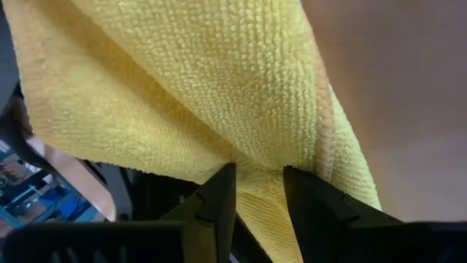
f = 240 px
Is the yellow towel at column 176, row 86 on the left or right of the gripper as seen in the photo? left
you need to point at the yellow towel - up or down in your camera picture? up
